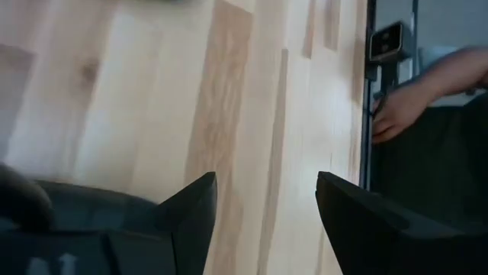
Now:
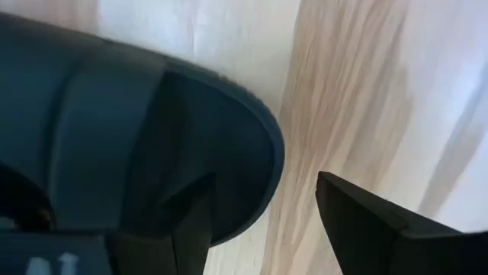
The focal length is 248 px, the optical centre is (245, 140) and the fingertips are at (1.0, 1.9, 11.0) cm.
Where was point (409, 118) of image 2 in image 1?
[243, 213]
